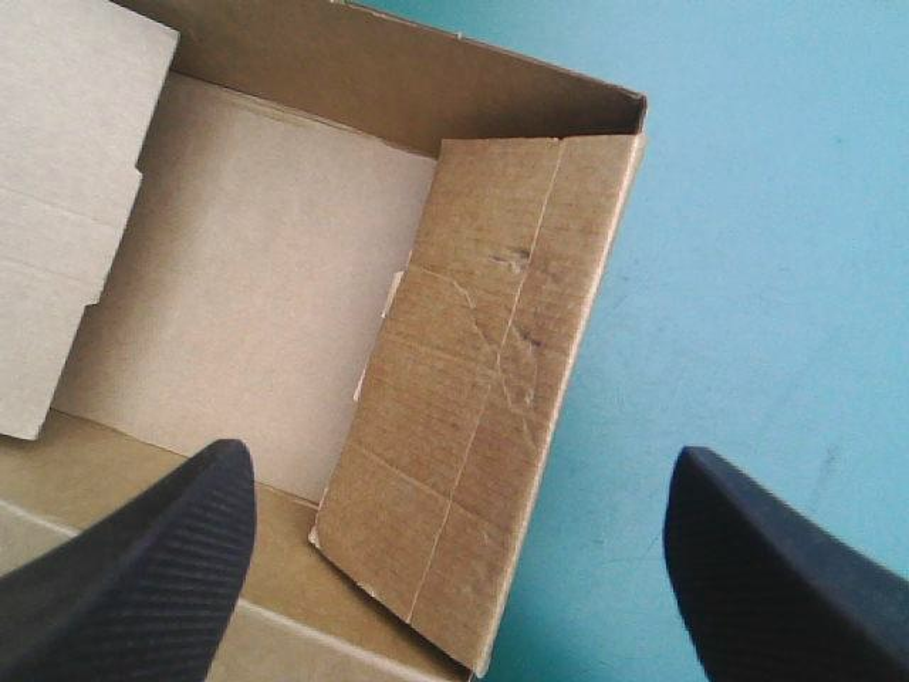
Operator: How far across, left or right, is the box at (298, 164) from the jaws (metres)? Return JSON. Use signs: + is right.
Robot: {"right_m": -0.076}
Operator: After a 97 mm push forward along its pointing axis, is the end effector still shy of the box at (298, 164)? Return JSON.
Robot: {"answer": true}
